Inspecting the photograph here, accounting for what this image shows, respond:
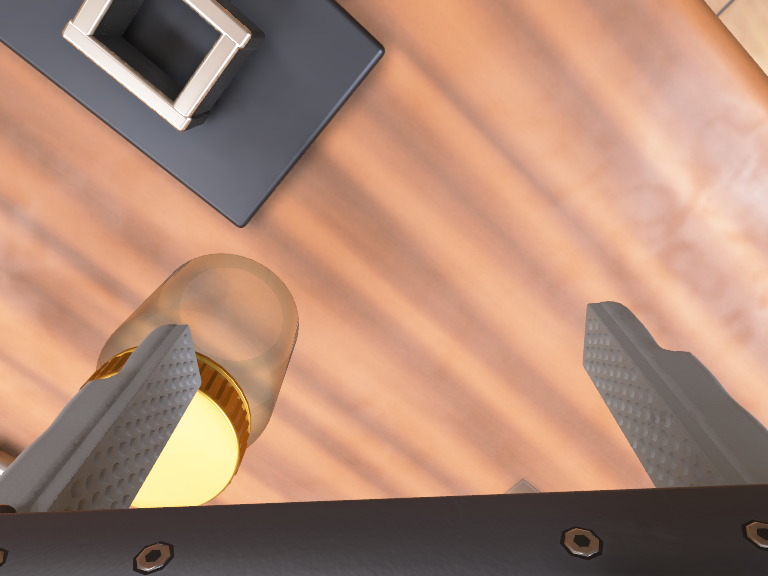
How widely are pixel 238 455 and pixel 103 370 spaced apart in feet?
0.17

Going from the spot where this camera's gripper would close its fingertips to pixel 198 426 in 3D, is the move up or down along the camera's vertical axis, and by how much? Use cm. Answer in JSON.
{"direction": "down", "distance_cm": 2.9}

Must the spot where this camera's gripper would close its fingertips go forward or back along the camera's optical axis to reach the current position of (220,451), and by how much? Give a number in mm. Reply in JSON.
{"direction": "forward", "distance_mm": 25}

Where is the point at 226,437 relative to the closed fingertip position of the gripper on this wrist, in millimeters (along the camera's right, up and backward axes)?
(-52, -33, -23)

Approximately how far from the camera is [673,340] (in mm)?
282

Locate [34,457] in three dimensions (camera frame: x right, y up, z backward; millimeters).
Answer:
(-66, -32, -108)

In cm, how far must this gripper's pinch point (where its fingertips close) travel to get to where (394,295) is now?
11.2

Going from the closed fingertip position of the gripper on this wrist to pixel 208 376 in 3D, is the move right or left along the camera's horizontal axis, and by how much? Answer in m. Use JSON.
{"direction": "left", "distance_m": 0.059}

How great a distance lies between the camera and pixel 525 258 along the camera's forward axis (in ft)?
0.87

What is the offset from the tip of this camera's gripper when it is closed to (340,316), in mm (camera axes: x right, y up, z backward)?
(-22, 2, -116)

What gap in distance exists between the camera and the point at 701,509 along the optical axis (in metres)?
0.07

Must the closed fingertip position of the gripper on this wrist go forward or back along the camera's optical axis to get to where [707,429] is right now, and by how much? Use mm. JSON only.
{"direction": "back", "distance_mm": 61}

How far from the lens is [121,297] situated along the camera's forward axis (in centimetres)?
27.7

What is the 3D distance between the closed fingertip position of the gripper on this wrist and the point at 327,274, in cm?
11.4

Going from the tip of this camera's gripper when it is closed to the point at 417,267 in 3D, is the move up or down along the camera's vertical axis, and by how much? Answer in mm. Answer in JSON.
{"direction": "up", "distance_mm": 26}

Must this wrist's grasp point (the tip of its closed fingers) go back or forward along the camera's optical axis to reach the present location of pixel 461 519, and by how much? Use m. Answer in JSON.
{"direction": "back", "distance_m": 0.093}

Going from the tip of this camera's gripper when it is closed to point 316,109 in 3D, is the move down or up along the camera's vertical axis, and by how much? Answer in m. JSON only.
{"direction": "up", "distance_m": 0.089}

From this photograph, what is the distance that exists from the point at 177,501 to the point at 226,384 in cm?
4.6

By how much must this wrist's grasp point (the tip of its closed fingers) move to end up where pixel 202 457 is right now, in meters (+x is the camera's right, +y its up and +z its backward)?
(-0.061, -0.040, -0.026)
